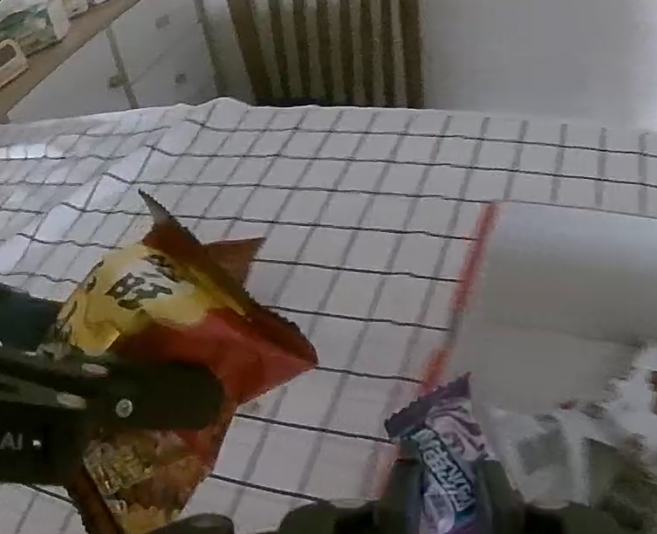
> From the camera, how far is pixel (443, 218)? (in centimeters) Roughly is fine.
Approx. 53 centimeters
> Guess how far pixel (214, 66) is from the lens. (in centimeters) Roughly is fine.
Approx. 143 centimeters
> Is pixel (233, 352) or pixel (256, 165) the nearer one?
Pixel (233, 352)
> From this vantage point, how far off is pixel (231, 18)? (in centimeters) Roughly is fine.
Approx. 135 centimeters
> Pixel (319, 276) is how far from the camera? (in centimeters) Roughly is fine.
Approx. 51 centimeters
